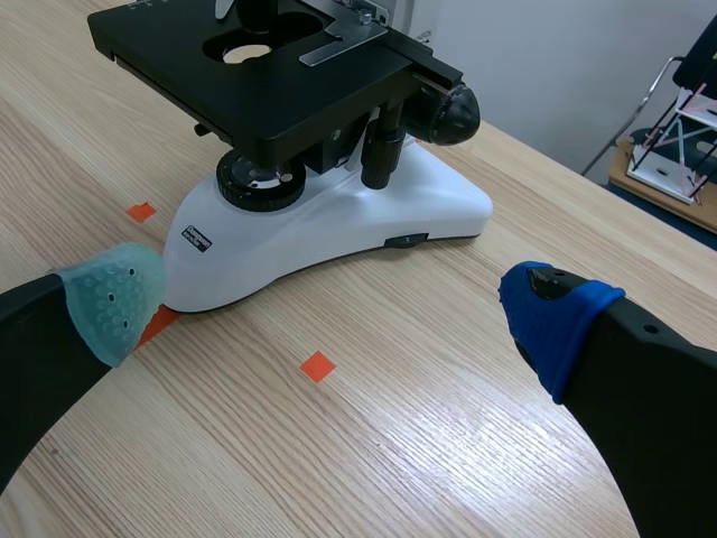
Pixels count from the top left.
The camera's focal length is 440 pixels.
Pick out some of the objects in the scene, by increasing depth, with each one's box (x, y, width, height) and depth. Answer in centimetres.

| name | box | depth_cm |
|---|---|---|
| black and white microscope | [89, 0, 403, 313] | 21.1 |
| orange tape square | [300, 352, 35, 31] | 32.9 |
| orange tape square | [136, 305, 45, 44] | 33.3 |
| orange tape square | [125, 202, 31, 21] | 38.8 |
| black chair | [581, 17, 136, 159] | 98.8 |

